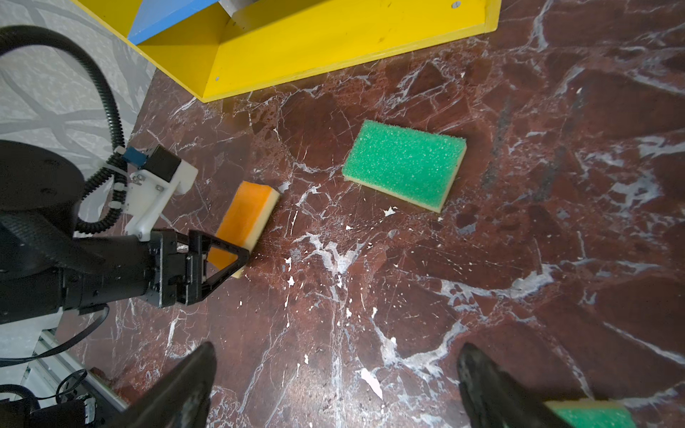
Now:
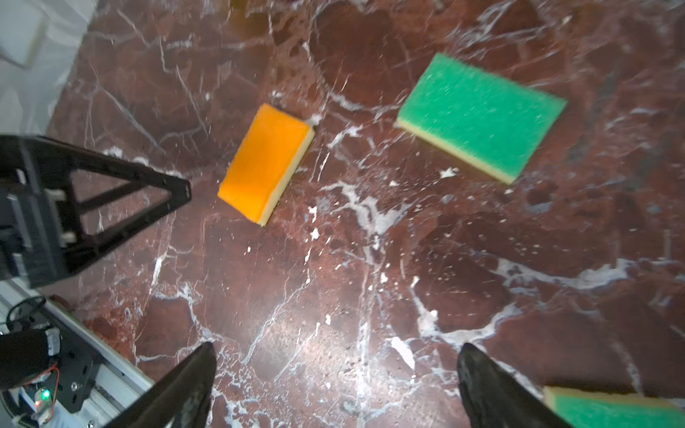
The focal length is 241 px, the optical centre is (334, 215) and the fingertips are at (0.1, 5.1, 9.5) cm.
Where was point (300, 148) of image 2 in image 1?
[264, 207]
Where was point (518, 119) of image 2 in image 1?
[430, 159]
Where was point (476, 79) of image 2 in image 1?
[395, 134]
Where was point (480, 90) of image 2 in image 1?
[399, 142]
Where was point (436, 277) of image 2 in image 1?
[391, 305]
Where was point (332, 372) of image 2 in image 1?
[313, 411]
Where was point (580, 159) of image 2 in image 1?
[493, 181]
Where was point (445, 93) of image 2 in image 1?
[374, 149]
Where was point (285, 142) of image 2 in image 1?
[255, 205]
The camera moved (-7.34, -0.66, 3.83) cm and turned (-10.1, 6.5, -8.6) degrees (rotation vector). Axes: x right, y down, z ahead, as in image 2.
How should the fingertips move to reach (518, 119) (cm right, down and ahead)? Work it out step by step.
Match in image 1: (430, 159)
Lens distortion: small
Without the rotation = (430, 159) rotated by (10.1, -6.5, 8.6) degrees = (414, 129)
Parallax in x = 414 - 518 = -104 px
Pixels from centre = 414 - 334 = 80 px
Depth = (focal length * move right - pixels from centre * move ahead) / parallax = (241 * (-7.34) - 80 * 3.83) / (-104) = (-1768.94 - 306.4) / (-104) = -2075.34 / (-104) = 20.0 cm
Right of the camera ≈ 15.3 cm
Down from the camera ≈ -7.5 cm
From the fingertips = (right, down, depth) - fingertips = (15.3, -7.5, 20.0) - (0.1, 5.1, 9.5) = (15.2, -12.6, 10.5) cm
Between the fingers? no
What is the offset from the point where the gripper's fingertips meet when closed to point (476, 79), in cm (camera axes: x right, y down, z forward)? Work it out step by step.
Match in image 1: (395, 134)
Lens distortion: small
Without the rotation = (395, 134) rotated by (10.1, -6.5, 8.6) degrees = (385, 95)
Parallax in x = 385 - 476 = -91 px
Pixels from centre = 385 - 334 = 51 px
Depth = (focal length * move right - pixels from centre * move ahead) / parallax = (241 * (-7.34) - 51 * 3.83) / (-91) = (-1768.94 - 195.33) / (-91) = -1964.27 / (-91) = 21.6 cm
Right of the camera ≈ 12.8 cm
Down from the camera ≈ -11.4 cm
From the fingertips = (right, down, depth) - fingertips = (12.8, -11.4, 21.6) - (0.1, 5.1, 9.5) = (12.7, -16.5, 12.1) cm
Between the fingers? no
